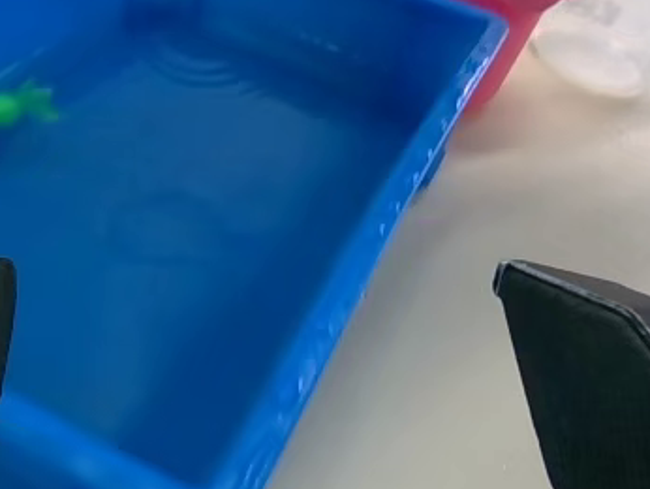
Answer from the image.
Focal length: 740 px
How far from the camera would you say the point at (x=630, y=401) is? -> 7.8 centimetres.
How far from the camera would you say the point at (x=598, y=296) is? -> 8.7 centimetres.
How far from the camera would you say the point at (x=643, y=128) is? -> 44.4 centimetres.
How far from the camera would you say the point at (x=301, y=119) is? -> 34.8 centimetres.
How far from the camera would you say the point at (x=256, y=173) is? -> 30.6 centimetres.
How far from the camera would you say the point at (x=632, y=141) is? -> 43.0 centimetres.
